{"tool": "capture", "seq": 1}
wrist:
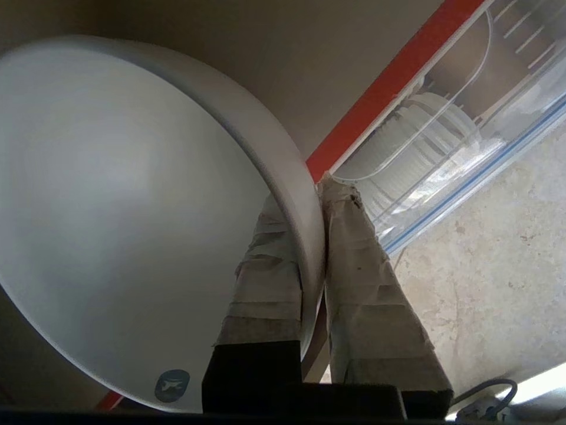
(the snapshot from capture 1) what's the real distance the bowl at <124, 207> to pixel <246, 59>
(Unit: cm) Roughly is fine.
8 centimeters

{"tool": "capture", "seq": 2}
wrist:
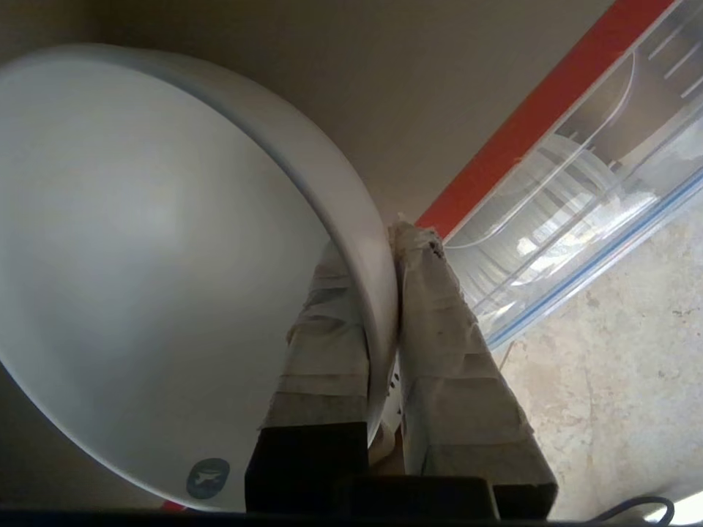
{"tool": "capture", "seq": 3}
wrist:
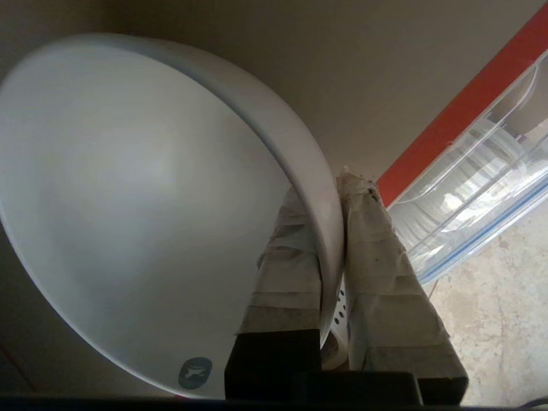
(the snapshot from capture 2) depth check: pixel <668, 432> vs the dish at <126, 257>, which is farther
pixel <668, 432>

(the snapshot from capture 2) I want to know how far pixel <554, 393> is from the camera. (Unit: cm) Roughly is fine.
66 centimeters

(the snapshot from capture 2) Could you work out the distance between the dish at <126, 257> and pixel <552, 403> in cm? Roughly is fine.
66 centimeters

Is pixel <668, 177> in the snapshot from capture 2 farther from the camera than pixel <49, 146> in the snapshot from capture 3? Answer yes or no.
yes

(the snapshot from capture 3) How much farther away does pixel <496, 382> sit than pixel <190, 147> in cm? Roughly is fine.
47 centimeters

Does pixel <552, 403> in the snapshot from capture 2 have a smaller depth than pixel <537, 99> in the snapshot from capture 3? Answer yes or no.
no

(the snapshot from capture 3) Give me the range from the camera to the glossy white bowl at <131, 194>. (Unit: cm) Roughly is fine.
17 centimeters

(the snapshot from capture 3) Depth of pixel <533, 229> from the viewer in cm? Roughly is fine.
54 centimeters

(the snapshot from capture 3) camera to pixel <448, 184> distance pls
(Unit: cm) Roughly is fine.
32 centimeters

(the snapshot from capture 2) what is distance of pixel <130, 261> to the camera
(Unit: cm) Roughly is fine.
16 centimeters

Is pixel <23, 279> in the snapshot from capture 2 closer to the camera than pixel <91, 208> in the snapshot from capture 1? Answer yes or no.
yes

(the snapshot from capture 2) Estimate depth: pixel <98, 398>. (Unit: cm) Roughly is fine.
15 centimeters

